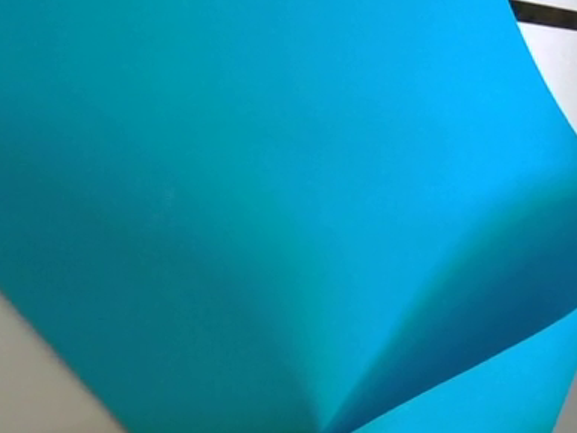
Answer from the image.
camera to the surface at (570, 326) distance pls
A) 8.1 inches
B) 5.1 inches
B
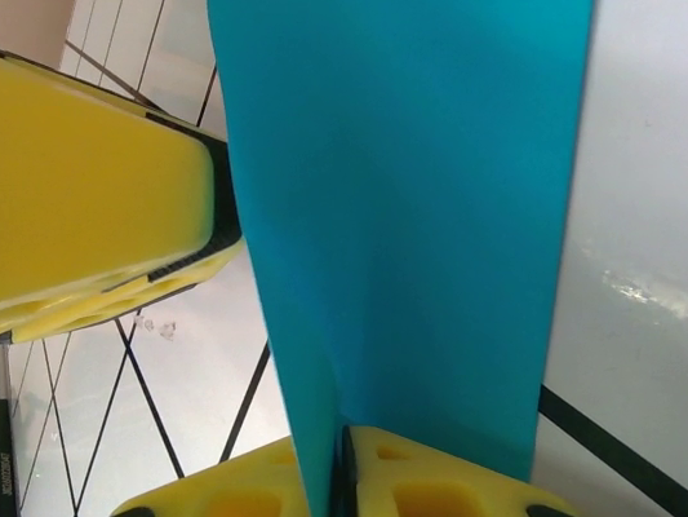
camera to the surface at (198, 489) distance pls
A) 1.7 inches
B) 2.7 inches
B
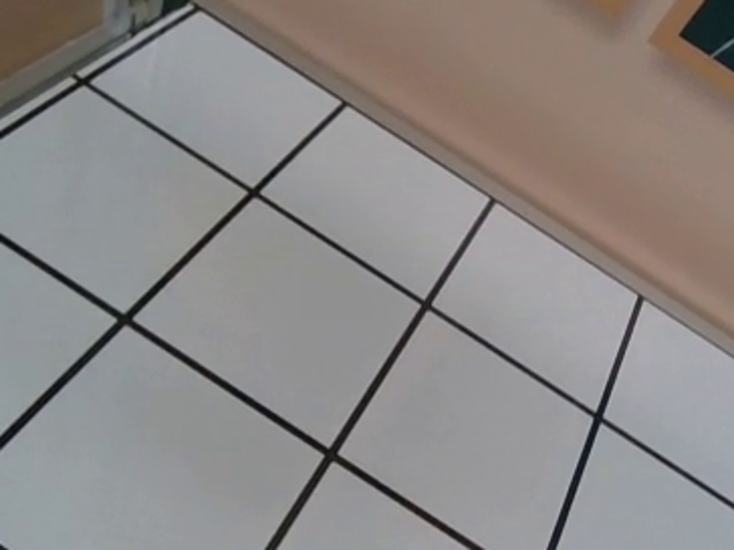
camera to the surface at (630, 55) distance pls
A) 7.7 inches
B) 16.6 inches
B
